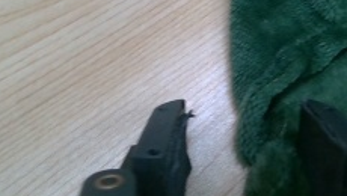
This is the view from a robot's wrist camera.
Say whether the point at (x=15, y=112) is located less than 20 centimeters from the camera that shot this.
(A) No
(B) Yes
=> B
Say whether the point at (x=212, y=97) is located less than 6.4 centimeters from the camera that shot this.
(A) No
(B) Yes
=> A
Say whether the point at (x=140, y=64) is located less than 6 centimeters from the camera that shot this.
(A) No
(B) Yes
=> A
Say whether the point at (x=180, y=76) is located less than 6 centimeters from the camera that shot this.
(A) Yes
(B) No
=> B
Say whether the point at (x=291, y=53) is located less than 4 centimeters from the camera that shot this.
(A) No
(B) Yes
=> A
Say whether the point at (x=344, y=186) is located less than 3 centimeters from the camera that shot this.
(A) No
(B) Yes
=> A
